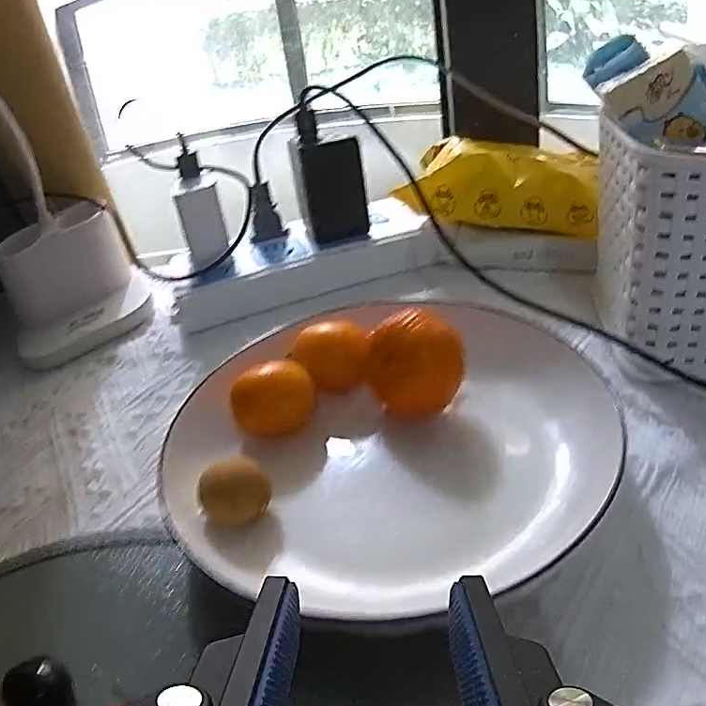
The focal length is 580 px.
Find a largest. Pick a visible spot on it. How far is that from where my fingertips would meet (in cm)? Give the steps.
Where the fingertips would meet: pixel (377, 599), depth ≈ 12.9 cm
Largest: pixel (415, 359), depth ≈ 23.2 cm
Ahead = object depth - fingertip depth = 23.2 - 12.9 = 10.3 cm
Right of the fingertips ≈ 1.6 cm
Down from the fingertips ≈ -6.9 cm
Total distance = √(ahead² + right² + down²) = √(10.3² + 1.6² + (-6.9)²) = 12.5 cm
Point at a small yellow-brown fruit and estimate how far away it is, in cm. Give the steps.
Pixel: (235, 488)
Opposite edges: (198, 503), (270, 481)
Apparent size = √((270 - 198)² + (503 - 481)²) = 75 px
Actual size ≈ 2.7 cm
Depth = focal length × actual size / apparent size = 580 × 2.7 / 75 = 20.9 cm
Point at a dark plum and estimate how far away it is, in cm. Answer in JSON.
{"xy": [39, 686], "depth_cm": 15.2}
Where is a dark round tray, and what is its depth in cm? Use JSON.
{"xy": [80, 625], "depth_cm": 19.4}
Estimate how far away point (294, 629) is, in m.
0.108
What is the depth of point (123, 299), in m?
0.366
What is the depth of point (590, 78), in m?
0.217
